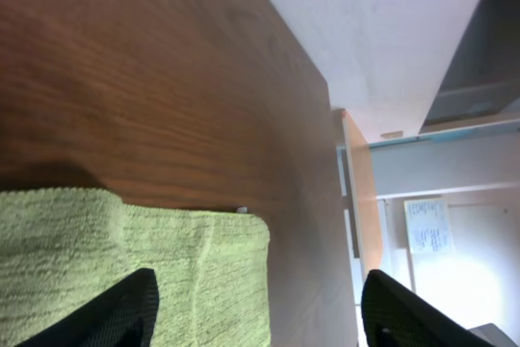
> What is the distance that the fingertips are from the cloth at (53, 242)?
approximately 111 mm
